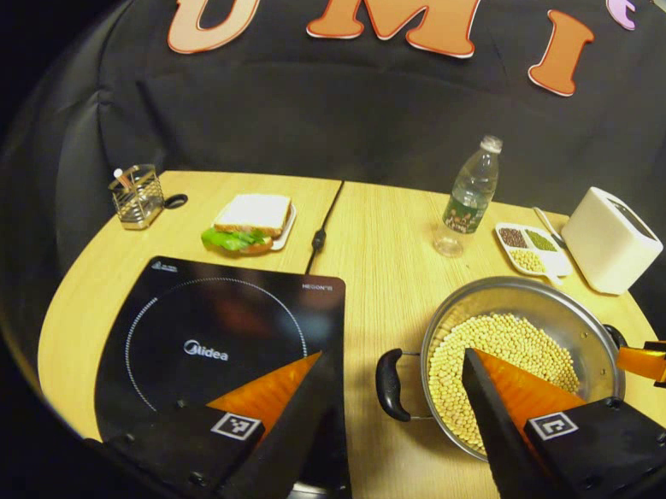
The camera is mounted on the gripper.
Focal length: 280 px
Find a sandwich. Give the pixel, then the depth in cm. (x=250, y=220), 41.2 cm
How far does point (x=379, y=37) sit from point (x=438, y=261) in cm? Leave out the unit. 51.0
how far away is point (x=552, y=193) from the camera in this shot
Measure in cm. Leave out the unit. 60.4
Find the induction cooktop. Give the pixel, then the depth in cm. (x=215, y=340), 24.7 cm
